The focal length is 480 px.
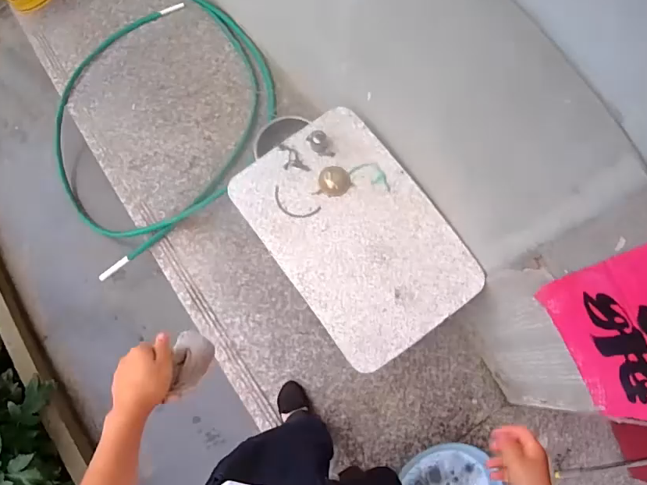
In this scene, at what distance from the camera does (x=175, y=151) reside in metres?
1.579

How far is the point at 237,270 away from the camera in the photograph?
4.903ft

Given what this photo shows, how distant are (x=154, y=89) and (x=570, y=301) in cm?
152.4

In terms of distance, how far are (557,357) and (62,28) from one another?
217.9cm

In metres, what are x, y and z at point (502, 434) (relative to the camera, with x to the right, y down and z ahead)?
(0.241, 0.235, 0.559)

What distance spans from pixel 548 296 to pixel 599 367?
179 mm

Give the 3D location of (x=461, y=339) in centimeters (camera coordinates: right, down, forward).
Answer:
(44.1, 29.1, 146.1)

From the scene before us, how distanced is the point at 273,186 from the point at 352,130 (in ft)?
0.839

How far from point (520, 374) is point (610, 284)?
627 mm

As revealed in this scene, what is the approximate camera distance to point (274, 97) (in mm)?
1652

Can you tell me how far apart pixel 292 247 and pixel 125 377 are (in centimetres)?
73.2

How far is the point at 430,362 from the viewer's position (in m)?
1.428

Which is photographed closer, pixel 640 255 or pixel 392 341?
pixel 640 255

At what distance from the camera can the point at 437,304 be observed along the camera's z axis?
3.755ft

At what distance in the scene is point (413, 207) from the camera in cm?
119.1

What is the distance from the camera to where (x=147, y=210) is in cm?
153.8

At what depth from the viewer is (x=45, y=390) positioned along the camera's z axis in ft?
4.536

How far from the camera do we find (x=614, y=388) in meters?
0.790

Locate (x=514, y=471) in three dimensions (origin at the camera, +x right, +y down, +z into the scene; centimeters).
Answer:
(24.2, 26.0, 49.9)
